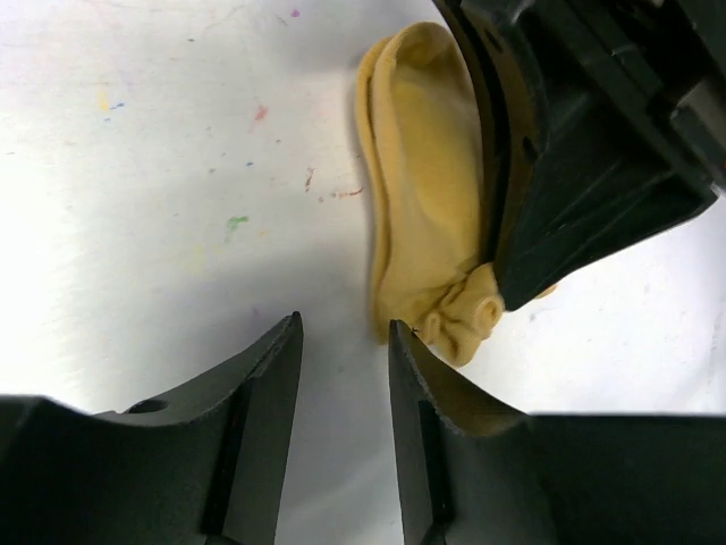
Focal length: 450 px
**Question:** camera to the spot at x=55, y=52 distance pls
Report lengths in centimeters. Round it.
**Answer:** 12cm

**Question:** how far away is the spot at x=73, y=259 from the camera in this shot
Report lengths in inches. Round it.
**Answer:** 5in

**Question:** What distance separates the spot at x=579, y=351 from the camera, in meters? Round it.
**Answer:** 0.23m

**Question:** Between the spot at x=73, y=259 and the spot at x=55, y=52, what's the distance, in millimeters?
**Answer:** 58mm

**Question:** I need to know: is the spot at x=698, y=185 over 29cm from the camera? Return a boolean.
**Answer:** False

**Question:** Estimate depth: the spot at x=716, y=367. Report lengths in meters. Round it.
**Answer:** 0.29m

